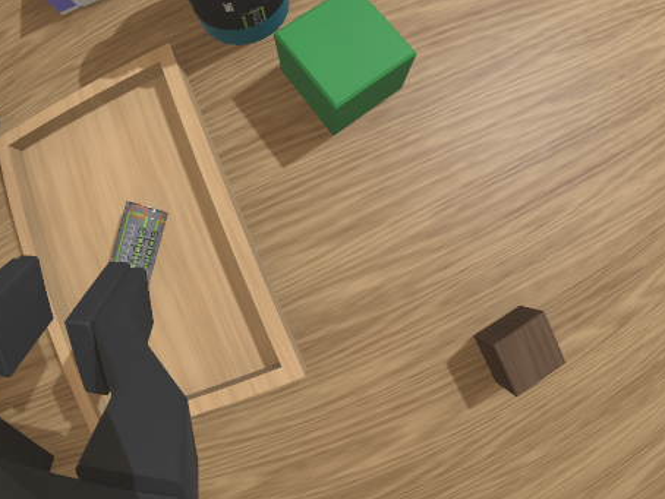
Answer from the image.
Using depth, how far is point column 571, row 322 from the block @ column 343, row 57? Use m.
Around 0.153 m.
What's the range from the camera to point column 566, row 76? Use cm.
Somewhere near 19.2 cm.
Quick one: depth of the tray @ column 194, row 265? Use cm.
Estimated at 18.3 cm.
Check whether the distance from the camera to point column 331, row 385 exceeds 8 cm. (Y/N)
Y.
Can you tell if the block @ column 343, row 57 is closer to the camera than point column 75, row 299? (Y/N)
Y.
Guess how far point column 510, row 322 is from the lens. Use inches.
About 6.9 in.
